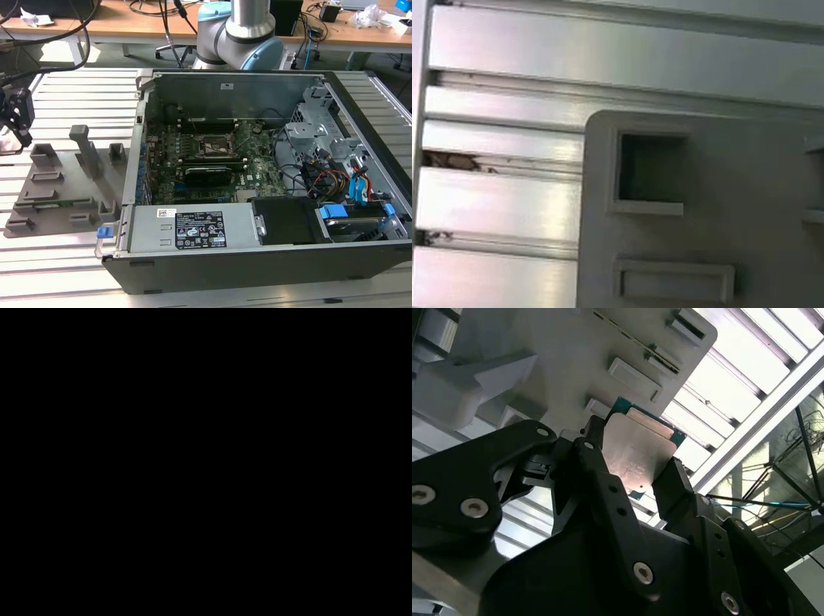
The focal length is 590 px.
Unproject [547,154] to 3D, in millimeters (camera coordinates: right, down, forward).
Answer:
(-34, 1, 295)

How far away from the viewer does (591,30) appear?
296mm

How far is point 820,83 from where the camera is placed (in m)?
0.290

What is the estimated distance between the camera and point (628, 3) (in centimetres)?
29.6

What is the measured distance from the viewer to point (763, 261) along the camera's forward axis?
0.919 ft

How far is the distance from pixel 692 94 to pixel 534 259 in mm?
114

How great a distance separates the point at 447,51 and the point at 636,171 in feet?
0.359

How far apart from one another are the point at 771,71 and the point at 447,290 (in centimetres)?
19.4

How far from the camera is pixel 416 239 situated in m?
0.297

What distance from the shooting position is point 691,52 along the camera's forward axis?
29.3cm

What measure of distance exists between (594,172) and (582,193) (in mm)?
12

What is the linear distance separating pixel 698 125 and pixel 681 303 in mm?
86

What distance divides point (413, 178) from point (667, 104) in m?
0.131

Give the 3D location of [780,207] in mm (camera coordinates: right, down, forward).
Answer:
(79, 26, 281)

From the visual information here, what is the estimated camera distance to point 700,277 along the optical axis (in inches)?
10.63

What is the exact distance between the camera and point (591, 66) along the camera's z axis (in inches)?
11.61

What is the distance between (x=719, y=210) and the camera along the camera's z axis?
282 millimetres

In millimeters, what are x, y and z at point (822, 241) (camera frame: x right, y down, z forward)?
(100, 43, 280)
